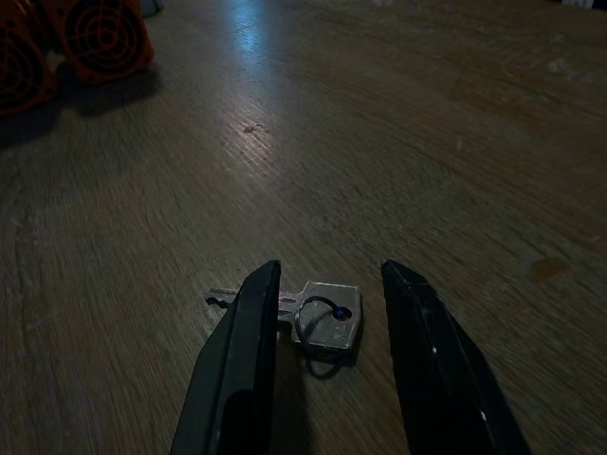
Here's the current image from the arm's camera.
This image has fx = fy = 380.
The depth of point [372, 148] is 19.1 cm.
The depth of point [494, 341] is 11.1 cm.
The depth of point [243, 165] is 19.2 cm.
